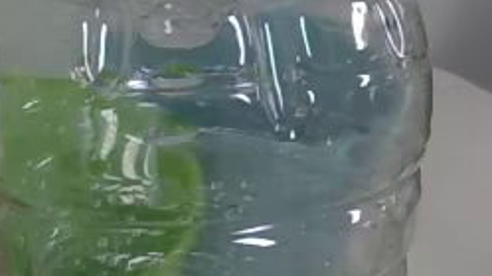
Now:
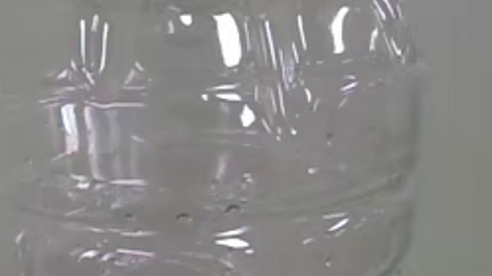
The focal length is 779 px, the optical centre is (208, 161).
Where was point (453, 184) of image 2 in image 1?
out of view
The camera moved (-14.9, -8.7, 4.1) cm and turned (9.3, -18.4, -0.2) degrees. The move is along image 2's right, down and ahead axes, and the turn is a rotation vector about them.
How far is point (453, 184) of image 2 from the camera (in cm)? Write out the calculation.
Same point in image 1: out of view, so can't triangulate
Depth by eye ≈ 37.1 cm
